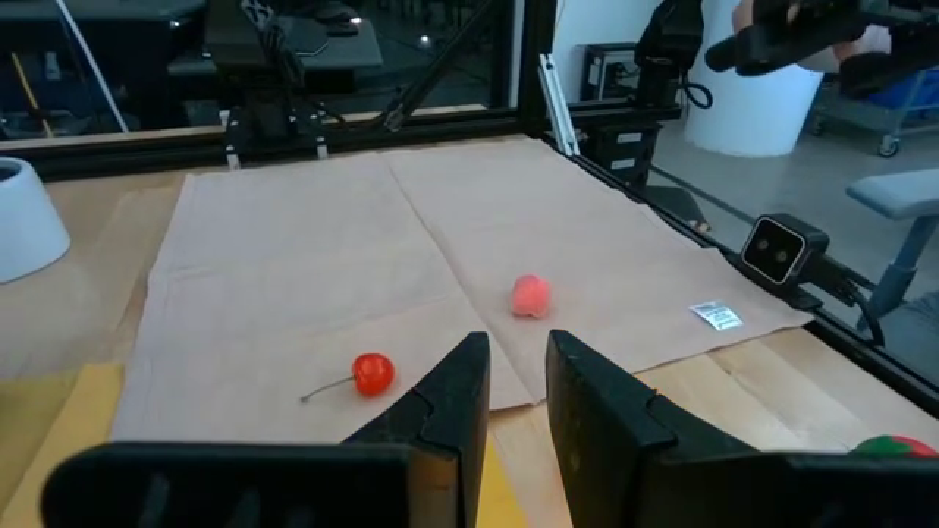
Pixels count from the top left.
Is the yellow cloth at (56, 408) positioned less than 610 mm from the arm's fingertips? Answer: Yes
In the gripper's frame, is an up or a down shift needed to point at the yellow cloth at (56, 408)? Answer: Down
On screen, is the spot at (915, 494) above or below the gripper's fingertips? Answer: Below
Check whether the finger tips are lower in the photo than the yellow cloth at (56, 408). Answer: No
